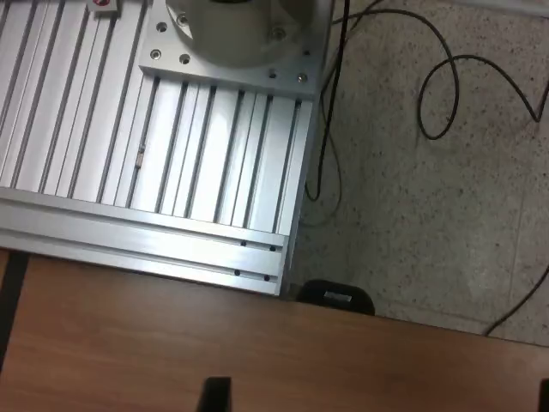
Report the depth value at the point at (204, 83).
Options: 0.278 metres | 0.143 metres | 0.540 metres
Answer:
0.540 metres
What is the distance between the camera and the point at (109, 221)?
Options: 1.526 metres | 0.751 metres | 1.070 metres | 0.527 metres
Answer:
0.527 metres
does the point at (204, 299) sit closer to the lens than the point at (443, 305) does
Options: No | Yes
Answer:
Yes
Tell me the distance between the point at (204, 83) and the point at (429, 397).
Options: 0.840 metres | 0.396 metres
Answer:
0.396 metres
